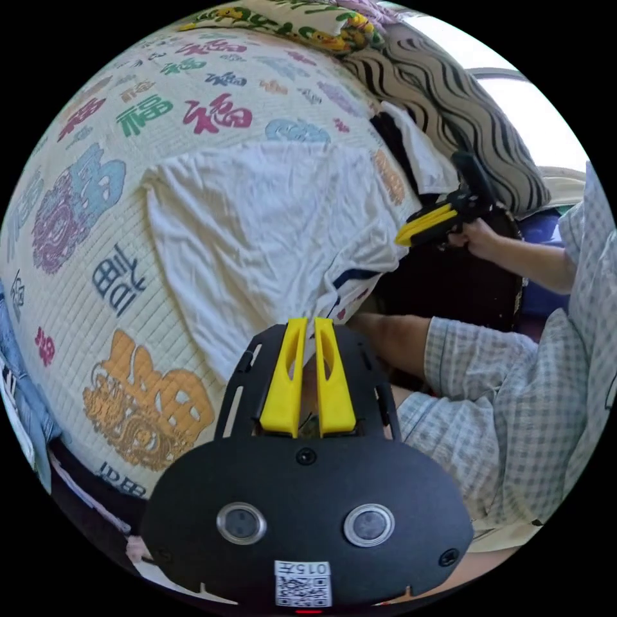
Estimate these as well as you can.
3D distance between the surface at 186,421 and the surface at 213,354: 9.4 cm.
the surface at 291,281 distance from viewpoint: 22.2 cm.
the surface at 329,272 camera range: 25.6 cm.
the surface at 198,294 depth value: 16.8 cm.
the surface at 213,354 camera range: 18.2 cm.
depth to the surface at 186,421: 16.3 cm.
